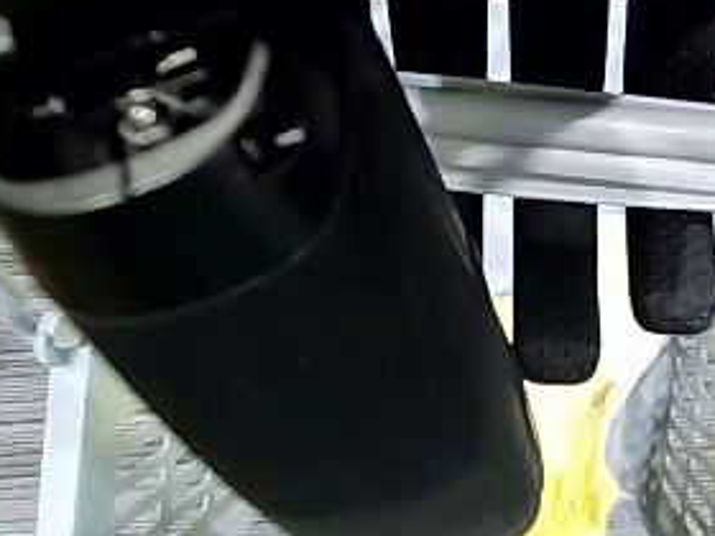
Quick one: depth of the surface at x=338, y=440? 7.8 centimeters
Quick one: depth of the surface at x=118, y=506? 29.9 centimeters
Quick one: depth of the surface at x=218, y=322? 6.5 centimeters
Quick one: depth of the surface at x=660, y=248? 12.4 centimeters
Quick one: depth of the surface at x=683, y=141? 9.6 centimeters
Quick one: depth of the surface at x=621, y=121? 9.8 centimeters
